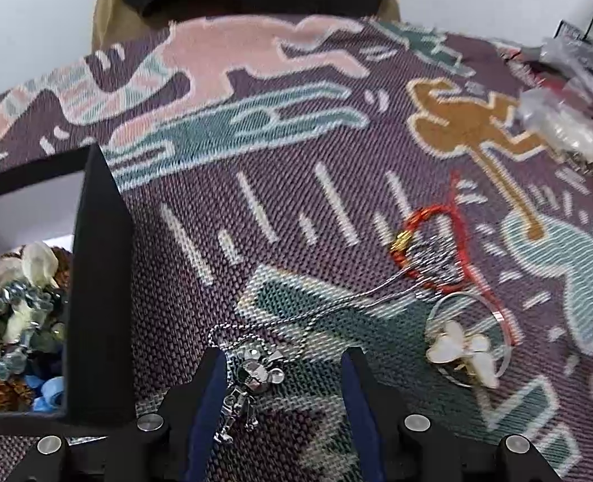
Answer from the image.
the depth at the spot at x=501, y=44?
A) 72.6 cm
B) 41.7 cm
B
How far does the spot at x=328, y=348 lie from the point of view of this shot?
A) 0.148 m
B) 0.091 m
A
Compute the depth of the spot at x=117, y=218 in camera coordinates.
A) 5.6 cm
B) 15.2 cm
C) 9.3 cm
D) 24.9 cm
B
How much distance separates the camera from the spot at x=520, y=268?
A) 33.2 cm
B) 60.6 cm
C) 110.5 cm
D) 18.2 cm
D
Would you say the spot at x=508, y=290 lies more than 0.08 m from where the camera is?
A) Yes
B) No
A
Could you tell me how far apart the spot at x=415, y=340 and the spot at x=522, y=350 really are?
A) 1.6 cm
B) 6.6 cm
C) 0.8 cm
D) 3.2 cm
B
